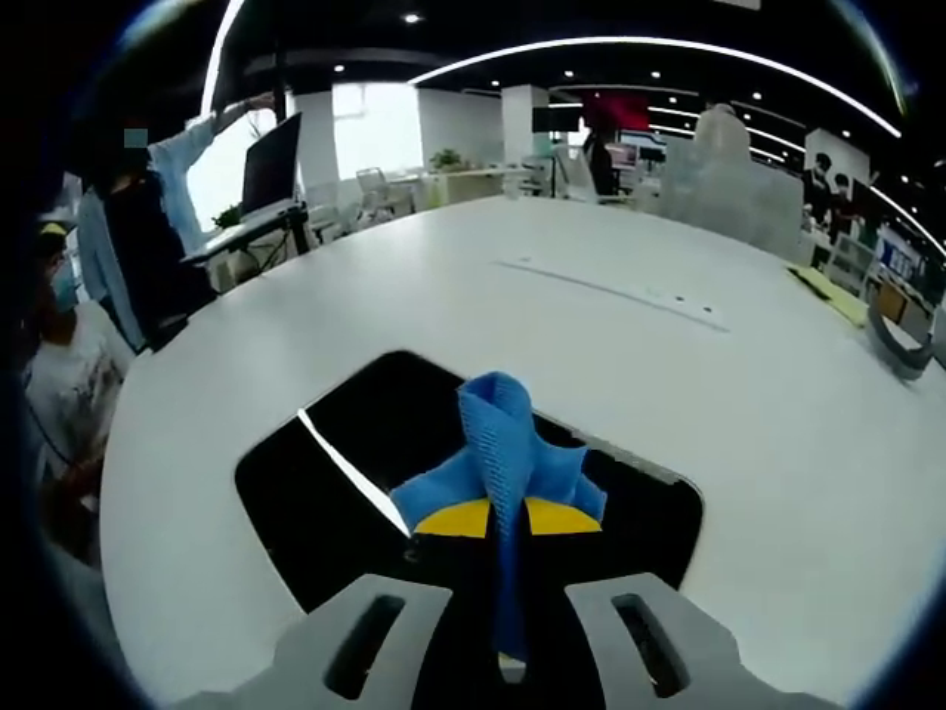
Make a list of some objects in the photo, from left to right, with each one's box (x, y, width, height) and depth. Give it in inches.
1. black mat: [236, 352, 466, 259]; 7.0 in
2. black computer monitor: [241, 114, 61, 100]; 21.0 in
3. office chair: [356, 167, 59, 50]; 135.0 in
4. green potted plant: [430, 148, 36, 24]; 136.3 in
5. black computer monitor: [532, 106, 49, 27]; 112.9 in
6. office chair: [553, 145, 81, 62]; 67.6 in
7. black computer monitor: [639, 148, 28, 15]; 191.6 in

